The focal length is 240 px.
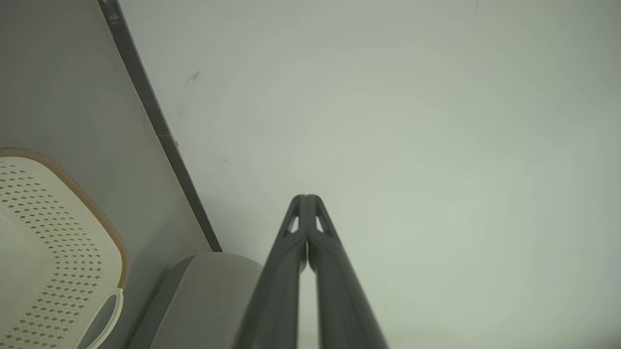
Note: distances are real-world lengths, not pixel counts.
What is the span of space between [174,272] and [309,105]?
0.623 metres

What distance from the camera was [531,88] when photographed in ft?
2.013

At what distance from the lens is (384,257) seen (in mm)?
1015

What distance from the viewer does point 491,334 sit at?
1.324m

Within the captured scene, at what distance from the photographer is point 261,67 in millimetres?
633

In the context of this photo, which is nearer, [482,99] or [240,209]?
[482,99]

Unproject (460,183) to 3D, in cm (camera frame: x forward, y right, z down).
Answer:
(79.5, 50.6, 5.0)

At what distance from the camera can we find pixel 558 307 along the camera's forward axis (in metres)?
1.153

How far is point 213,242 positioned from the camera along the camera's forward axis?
3.368ft

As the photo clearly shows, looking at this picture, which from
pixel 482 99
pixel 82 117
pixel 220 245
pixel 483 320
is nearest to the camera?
pixel 82 117

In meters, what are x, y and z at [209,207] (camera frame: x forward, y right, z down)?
(0.921, -0.397, 0.150)

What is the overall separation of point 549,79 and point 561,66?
38 mm

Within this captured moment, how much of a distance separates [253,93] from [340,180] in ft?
1.300

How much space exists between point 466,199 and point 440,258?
0.322m

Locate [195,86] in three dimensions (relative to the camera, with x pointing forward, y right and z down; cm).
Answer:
(66.5, -32.8, -23.6)

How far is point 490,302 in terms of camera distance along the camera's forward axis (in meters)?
1.146

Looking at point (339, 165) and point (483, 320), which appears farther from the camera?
point (483, 320)

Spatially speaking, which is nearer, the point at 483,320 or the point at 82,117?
the point at 82,117

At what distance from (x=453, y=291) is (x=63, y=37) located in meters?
1.629

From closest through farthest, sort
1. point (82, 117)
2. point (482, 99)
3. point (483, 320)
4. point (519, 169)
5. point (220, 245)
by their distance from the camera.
point (82, 117), point (482, 99), point (519, 169), point (220, 245), point (483, 320)

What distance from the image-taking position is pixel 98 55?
0.551 metres

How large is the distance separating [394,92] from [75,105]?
773mm

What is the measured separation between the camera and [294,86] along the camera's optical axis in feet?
2.153
